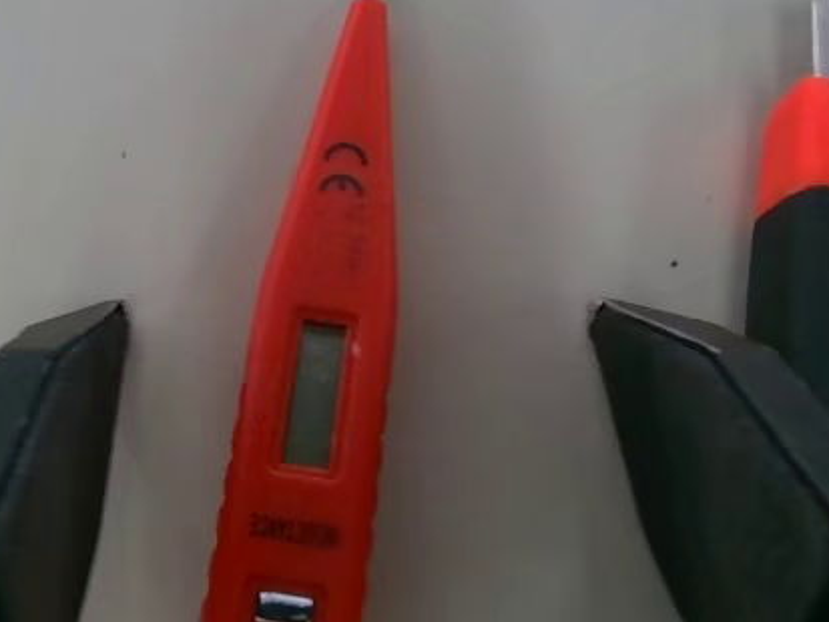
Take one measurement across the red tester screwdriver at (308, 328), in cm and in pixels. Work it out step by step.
True size ~ 1.6 cm
Endpoints: (254, 319), (393, 343)
Size in the image = sqrt((393 - 254)**2 + (343 - 319)**2) = 141 px
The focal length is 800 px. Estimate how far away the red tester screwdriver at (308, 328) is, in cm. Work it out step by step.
Distance from the camera = focal length * true size / size in the image = 800 * 1.6 / 141 = 9.1 cm
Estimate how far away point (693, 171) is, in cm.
10.6
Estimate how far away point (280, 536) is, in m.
0.086
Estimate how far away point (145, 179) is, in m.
0.109
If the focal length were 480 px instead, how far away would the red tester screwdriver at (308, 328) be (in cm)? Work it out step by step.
Distance from the camera = focal length * true size / size in the image = 480 * 1.6 / 141 = 5.4 cm
